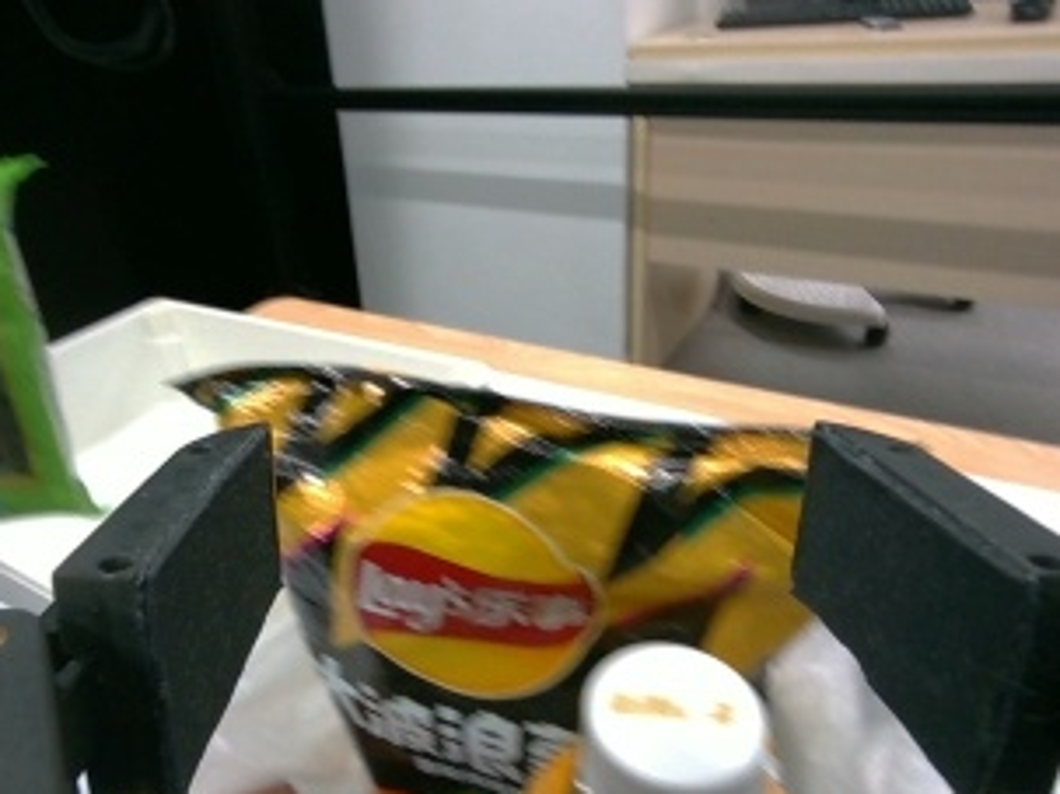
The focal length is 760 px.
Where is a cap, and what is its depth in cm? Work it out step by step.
Location: (673, 718)
Endpoints: (582, 741), (767, 741)
Apparent size = 767 - 582 = 185 px
Actual size ≈ 3.0 cm
Distance from the camera = focal length * actual size / apparent size = 760 * 3.0 / 185 = 12.3 cm
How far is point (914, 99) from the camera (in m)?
0.96
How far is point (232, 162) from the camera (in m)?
1.68
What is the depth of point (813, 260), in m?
1.44
